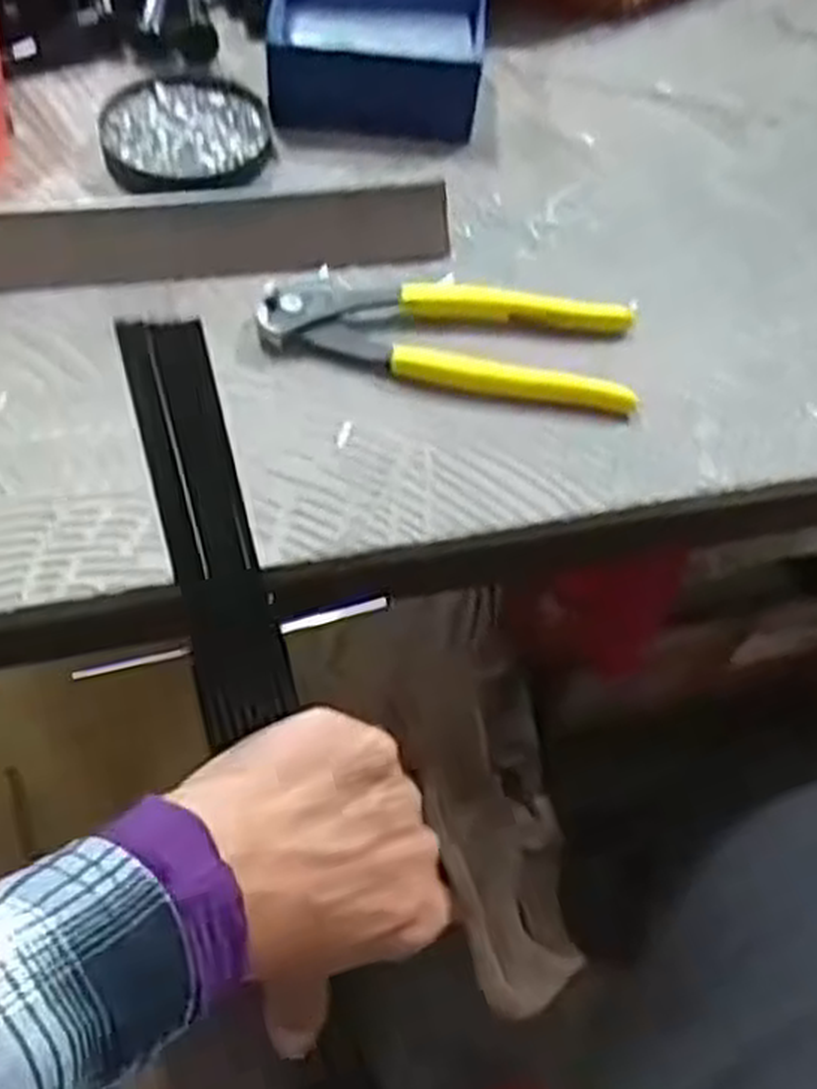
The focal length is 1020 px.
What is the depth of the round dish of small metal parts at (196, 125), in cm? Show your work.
Edges: (98, 134), (273, 134)
Physical span parallel to the image plane ≈ 9.0 cm
Span in pixels = 273 − 98 = 175 px
Depth = focal length × physical span / span in pixels = 1020 × 9.0 / 175 = 52.5 cm
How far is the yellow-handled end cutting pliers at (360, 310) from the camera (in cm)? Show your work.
Edges: (258, 339), (636, 396)
Physical span parallel to the image plane ≈ 16.8 cm
Span in pixels = √((636 − 258)² + (396 − 339)²) = 382 px
Depth = focal length × physical span / span in pixels = 1020 × 16.8 / 382 = 44.9 cm
